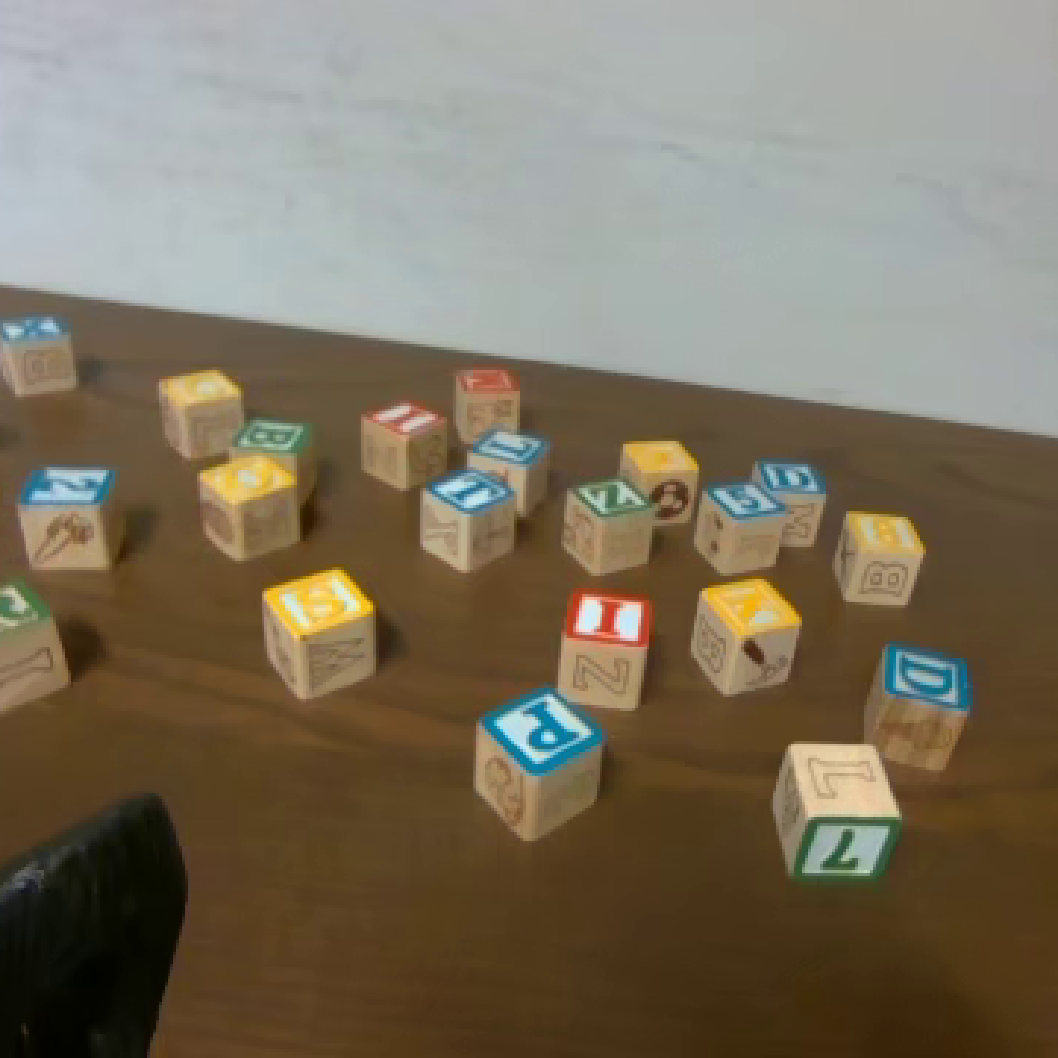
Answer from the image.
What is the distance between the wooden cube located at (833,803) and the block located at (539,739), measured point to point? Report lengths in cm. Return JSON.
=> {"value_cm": 9.1}
